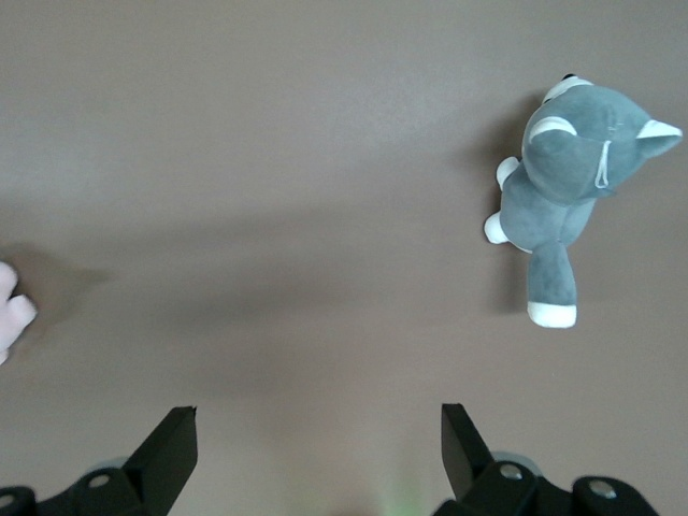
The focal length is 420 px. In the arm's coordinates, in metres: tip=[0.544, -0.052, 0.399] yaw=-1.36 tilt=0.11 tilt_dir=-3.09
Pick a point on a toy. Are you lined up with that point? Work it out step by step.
Toy: at (588, 139)
Going straight down, the gripper lands at: (340, 235)
Error right in the picture ≈ 0.236 m
Error up in the picture ≈ 0.115 m
Picture right, in the arm's axes = (cos(yaw), sin(yaw)) = (cos(-1.36), sin(-1.36)) = (0.209, -0.978)
Picture up, in the arm's axes = (-sin(yaw), cos(yaw)) = (0.978, 0.209)
Move = error right × picture right + error up × picture up = 0.236 × (0.209, -0.978) + 0.115 × (0.978, 0.209) = (0.162, -0.207) m
Goal = tip + move = (0.544, -0.052) + (0.162, -0.207) = (0.706, -0.259) m
Distance to move = √(0.162² + (-0.207)²) = 0.263 m
Lined up (within 0.02 m)? 0.263 ≥ 0.02, so no
